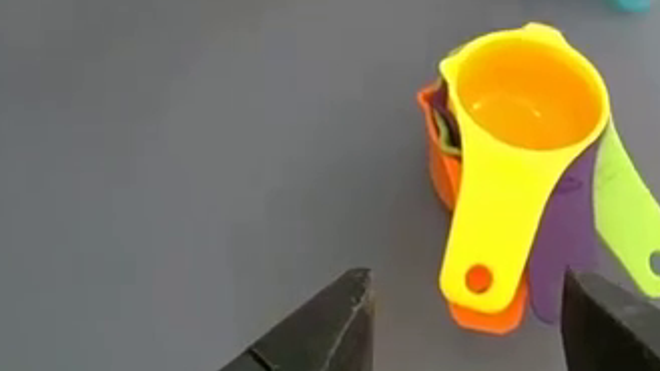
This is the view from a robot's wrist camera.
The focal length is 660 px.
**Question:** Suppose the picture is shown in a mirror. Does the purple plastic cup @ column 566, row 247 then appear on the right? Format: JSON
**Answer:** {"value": "no"}

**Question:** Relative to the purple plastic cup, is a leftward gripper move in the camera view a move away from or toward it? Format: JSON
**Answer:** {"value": "away from"}

